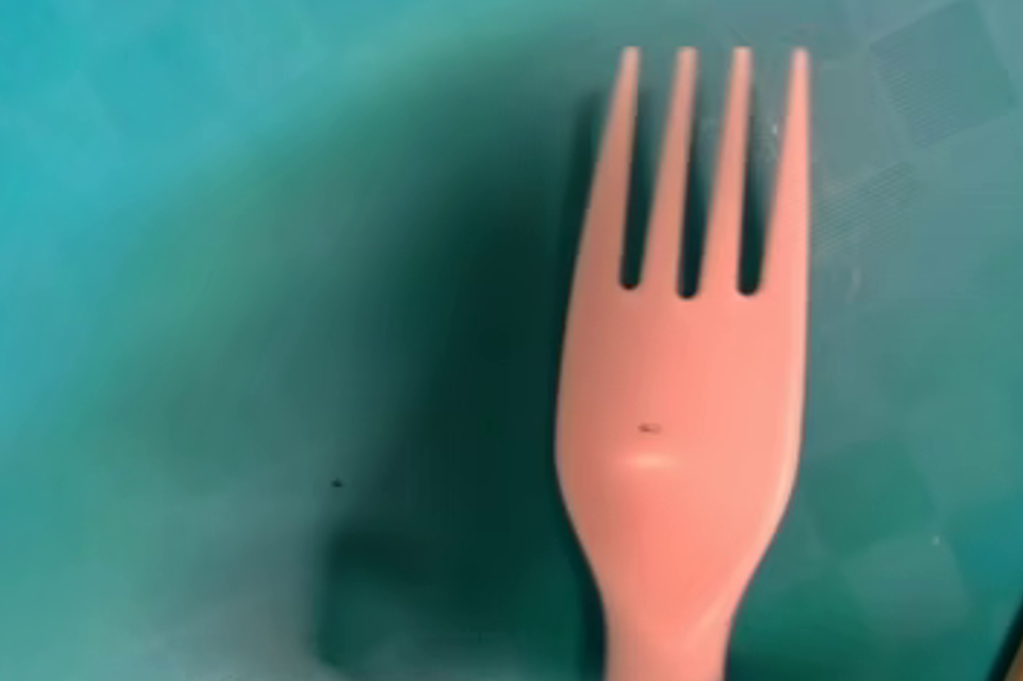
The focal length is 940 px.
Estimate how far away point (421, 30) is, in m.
0.10
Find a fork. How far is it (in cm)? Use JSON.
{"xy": [682, 389], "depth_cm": 9.9}
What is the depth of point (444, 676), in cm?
11.1
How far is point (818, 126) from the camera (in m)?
0.10
